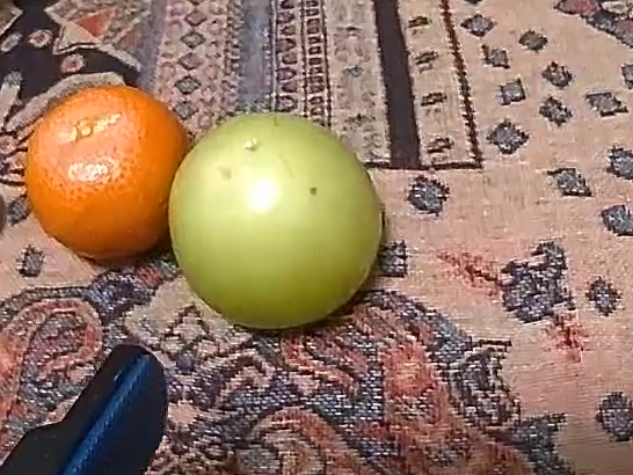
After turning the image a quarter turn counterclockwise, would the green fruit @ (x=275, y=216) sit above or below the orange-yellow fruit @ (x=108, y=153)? above
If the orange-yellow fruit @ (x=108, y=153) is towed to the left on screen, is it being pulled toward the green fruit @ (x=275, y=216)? no
